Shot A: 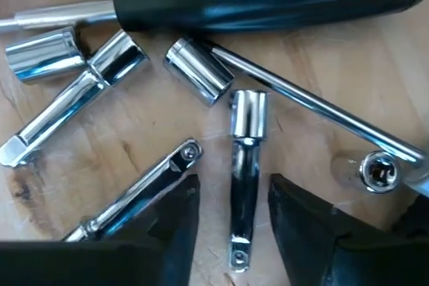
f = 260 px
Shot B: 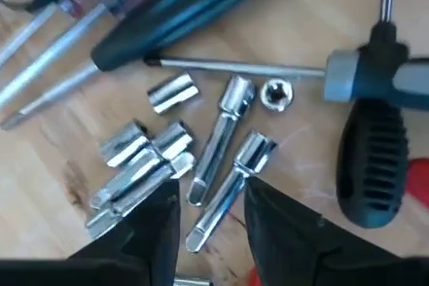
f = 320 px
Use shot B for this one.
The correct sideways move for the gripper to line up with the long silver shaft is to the left.
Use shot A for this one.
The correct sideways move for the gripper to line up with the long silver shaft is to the right.
